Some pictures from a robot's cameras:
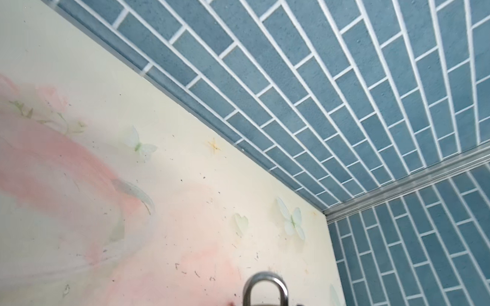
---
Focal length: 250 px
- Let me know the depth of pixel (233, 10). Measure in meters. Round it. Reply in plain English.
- 0.37 metres.
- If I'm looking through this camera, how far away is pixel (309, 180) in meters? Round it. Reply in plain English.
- 0.67 metres.
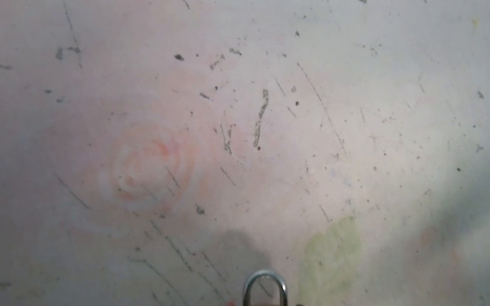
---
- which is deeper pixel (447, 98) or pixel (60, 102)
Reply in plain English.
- Pixel (447, 98), it's more distant.
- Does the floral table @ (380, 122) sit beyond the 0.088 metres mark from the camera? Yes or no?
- yes
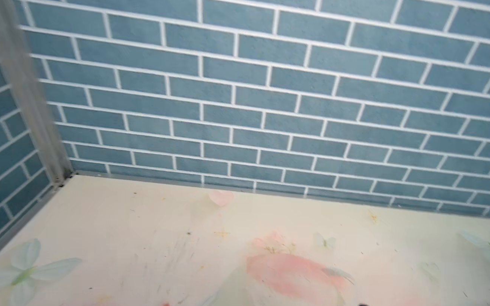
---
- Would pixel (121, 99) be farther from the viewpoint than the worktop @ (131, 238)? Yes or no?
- yes
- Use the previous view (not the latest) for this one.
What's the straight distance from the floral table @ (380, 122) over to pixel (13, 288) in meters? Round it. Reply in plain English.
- 0.17 metres or so.
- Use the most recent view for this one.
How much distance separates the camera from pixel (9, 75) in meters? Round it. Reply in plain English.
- Approximately 0.48 metres.
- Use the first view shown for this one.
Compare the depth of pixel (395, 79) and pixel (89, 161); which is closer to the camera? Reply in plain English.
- Looks like pixel (89, 161).
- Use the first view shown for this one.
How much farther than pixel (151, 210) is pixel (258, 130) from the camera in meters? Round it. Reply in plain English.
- 0.23 metres behind.
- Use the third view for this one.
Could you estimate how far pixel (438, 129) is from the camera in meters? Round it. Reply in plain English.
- I'd say 0.49 metres.
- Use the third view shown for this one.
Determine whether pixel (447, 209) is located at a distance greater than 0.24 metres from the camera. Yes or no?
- yes
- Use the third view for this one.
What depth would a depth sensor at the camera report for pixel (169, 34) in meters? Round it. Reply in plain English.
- It's roughly 0.46 metres from the lens.
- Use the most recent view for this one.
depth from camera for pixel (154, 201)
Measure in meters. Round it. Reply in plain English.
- Roughly 0.52 metres from the viewpoint.
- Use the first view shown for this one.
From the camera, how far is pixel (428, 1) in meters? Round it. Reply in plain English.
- Looks like 0.35 metres.
